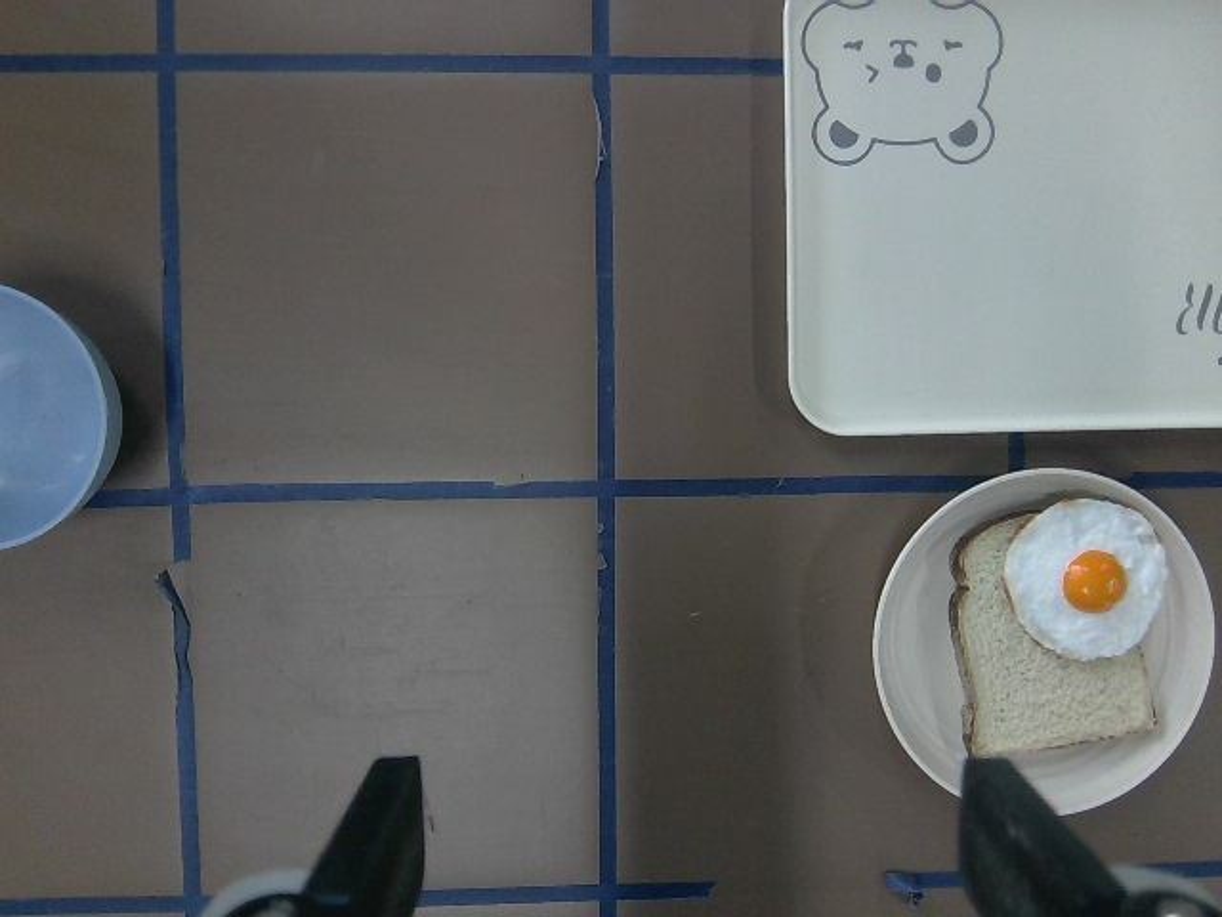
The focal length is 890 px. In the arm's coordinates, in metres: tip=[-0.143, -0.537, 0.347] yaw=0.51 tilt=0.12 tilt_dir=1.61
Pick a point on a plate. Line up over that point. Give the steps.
Plate: at (1079, 778)
Spot straight below the gripper: (611, 558)
Offset right in the image ≈ 0.267 m
Offset up in the image ≈ -0.133 m
Image right, in the arm's axes = (cos(yaw), sin(yaw)) = (cos(0.51), sin(0.51)) = (0.873, 0.488)
Image up, in the arm's axes = (-sin(yaw), cos(yaw)) = (-0.488, 0.873)
Move = offset right × image right + offset up × image up = 0.267 × (0.873, 0.488) + (-0.133) × (-0.488, 0.873) = (0.298, 0.014) m
Goal = tip + move = (-0.143, -0.537) + (0.298, 0.014) = (0.155, -0.523) m
Distance to move = √(0.298² + 0.014²) = 0.298 m
Lined up before moving (within 0.02 m)? 0.298 ≥ 0.02, so no
